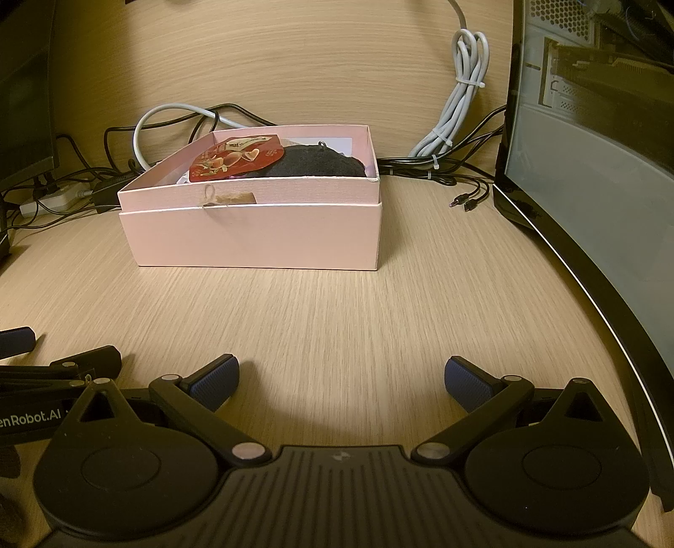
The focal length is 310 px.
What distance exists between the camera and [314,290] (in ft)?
0.675

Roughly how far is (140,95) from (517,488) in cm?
58.0

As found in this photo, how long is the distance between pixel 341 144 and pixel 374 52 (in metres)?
0.151

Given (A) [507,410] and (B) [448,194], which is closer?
(A) [507,410]

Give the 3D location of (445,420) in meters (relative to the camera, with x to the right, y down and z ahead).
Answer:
(0.045, 0.063, 0.131)

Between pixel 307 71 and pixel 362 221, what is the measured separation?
28.8 centimetres

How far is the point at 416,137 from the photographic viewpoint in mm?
394

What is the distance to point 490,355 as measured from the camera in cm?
16.1

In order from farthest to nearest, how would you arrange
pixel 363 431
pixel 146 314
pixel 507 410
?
pixel 146 314 > pixel 363 431 > pixel 507 410

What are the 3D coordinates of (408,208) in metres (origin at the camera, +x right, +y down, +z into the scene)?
(0.062, -0.075, 0.312)

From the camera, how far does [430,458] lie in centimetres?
5.6

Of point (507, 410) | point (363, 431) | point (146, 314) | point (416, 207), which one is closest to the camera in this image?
point (507, 410)

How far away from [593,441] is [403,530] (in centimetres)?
4.9

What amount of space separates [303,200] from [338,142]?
16.9 cm

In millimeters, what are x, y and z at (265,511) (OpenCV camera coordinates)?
(-14, 38, 41)

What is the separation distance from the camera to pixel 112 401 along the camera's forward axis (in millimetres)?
64

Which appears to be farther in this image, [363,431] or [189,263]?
[189,263]

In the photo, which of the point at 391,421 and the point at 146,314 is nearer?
the point at 391,421

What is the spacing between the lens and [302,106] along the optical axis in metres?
0.376

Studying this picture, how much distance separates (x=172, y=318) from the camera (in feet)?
0.603

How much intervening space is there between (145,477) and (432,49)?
463 mm

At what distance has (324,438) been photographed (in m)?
0.126

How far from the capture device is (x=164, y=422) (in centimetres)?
7.6
